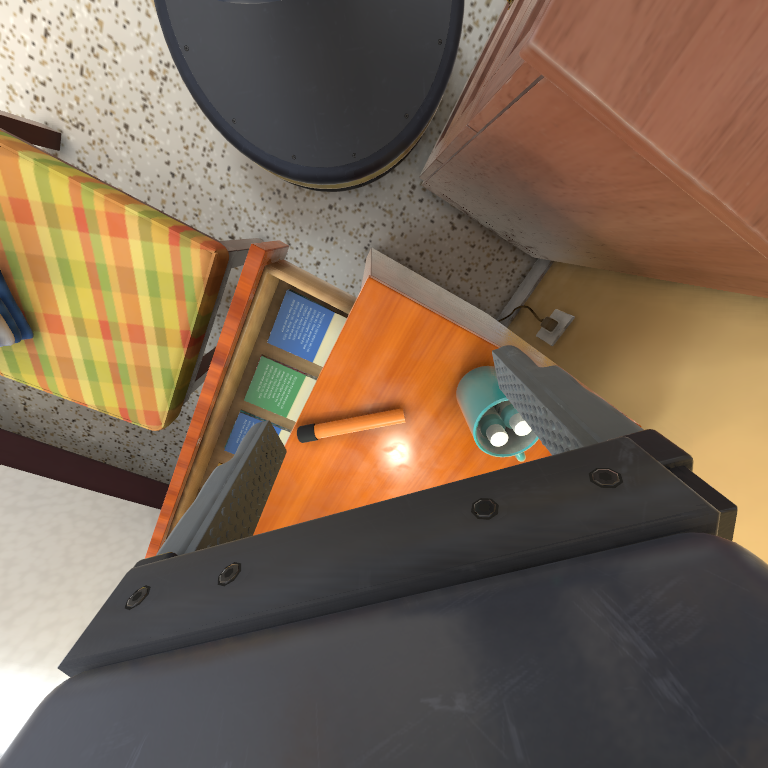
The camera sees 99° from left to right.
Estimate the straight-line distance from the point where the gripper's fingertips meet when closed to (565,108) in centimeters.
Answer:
33.8

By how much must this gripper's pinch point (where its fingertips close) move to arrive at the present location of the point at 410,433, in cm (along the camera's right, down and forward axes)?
(3.9, 6.3, 32.1)

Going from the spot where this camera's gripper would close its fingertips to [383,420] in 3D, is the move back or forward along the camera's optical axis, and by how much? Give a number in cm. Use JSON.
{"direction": "forward", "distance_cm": 28.8}

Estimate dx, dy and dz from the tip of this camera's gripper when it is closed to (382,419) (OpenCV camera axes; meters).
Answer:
(-0.001, 0.039, 0.288)

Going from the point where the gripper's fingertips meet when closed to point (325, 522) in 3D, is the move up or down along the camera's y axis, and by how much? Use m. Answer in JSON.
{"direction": "down", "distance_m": 0.019}

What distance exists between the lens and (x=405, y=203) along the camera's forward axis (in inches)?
38.40

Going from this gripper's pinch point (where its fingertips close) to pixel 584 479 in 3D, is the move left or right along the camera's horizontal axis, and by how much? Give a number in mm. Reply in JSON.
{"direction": "right", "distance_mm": 35}

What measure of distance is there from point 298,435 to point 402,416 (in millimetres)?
145

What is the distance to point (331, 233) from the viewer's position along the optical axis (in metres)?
1.003

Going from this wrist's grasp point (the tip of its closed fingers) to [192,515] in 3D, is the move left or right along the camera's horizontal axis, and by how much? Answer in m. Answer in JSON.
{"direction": "left", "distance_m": 0.062}

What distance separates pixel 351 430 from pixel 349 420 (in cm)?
1.4

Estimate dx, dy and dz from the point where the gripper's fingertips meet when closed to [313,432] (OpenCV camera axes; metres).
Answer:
(-0.096, 0.057, 0.291)

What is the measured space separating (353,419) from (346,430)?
1.8cm

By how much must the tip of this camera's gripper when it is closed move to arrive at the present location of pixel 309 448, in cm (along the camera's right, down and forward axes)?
(-10.9, 8.6, 32.7)

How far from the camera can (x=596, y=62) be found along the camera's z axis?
23.7 centimetres

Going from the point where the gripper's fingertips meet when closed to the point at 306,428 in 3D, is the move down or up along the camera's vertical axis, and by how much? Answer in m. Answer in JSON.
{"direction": "down", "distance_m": 0.052}

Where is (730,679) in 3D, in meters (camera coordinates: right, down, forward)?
(0.033, 0.028, 0.031)

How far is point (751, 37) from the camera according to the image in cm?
23.4

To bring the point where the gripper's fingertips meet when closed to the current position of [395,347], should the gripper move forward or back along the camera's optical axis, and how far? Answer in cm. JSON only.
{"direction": "forward", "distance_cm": 26.4}

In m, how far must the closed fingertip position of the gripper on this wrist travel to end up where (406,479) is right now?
0.386
